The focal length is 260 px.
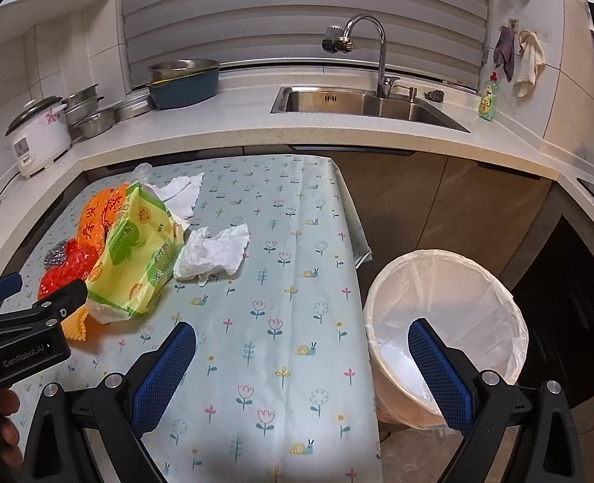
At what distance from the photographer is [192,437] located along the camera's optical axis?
0.573 ft

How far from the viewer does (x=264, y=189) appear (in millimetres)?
458

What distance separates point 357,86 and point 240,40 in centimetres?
52.9

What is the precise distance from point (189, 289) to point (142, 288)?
0.197 feet

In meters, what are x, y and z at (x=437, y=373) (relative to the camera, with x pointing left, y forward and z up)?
(-0.051, 0.077, -0.048)

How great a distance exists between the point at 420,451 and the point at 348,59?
5.118 feet

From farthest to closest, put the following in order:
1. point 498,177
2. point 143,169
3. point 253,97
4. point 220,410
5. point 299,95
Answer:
point 299,95 → point 253,97 → point 498,177 → point 143,169 → point 220,410

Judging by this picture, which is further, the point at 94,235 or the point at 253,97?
the point at 253,97

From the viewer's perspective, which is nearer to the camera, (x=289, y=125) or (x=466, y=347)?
(x=466, y=347)

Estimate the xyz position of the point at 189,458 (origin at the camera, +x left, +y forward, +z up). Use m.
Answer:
(0.098, 0.159, -0.191)

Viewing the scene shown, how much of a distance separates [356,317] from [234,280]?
14.9cm

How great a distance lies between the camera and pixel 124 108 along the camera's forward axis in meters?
0.74

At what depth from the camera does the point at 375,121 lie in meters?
0.58

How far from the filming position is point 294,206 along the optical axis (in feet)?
1.37

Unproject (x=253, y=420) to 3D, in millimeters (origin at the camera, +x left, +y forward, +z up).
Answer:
(39, 191, -158)

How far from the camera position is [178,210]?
0.42 m

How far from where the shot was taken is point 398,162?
590mm

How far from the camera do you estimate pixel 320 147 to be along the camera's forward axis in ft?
1.84

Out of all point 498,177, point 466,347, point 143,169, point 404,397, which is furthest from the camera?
point 498,177

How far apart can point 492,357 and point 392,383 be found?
0.21m

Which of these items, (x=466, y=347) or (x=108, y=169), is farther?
(x=108, y=169)

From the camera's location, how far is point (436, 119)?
0.73 m

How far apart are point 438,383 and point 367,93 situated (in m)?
1.07
